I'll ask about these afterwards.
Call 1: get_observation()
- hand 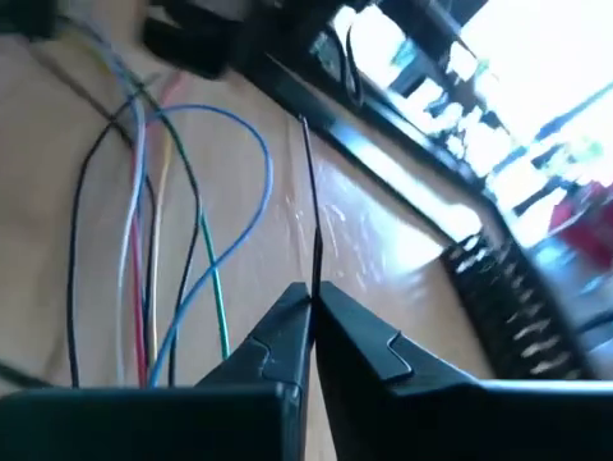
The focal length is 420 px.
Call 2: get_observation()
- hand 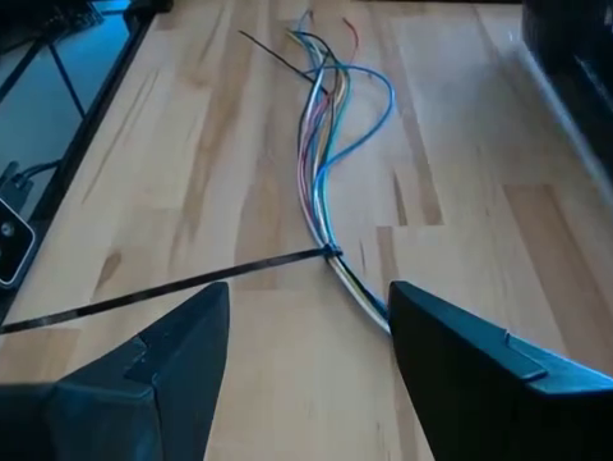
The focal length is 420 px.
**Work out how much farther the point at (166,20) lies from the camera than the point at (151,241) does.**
About 8.4 inches further away.

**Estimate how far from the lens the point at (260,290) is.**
Around 9.7 inches.

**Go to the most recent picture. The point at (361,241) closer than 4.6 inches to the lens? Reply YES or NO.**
NO.

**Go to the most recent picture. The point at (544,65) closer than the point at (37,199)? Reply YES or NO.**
NO.

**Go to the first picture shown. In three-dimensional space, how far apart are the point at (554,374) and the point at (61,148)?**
Looks like 13.9 inches.

